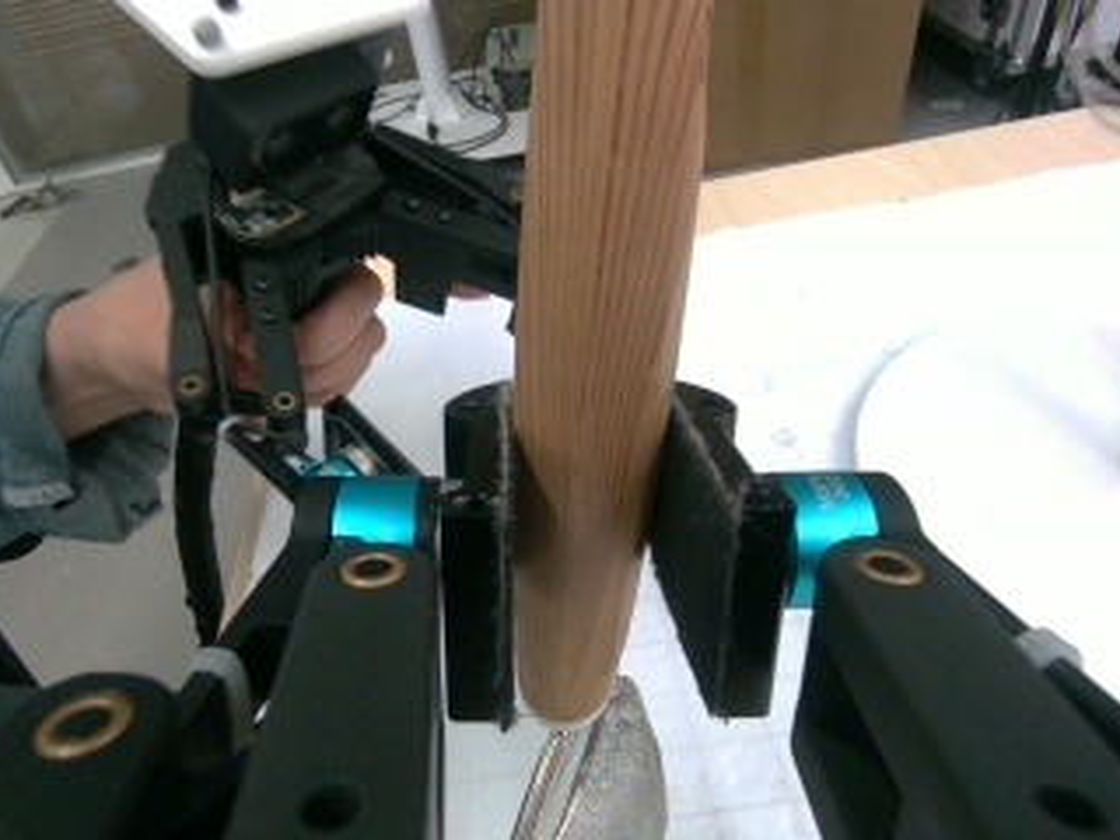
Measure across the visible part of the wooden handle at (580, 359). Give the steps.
Actual span ≈ 1.7 cm
Opposite edges: (521, 356), (674, 366)
Apparent span = √((674 − 521)² + (366 − 356)²) = 153 px
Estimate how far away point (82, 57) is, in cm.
229.4
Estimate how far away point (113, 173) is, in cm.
244.0
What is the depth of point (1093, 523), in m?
0.265
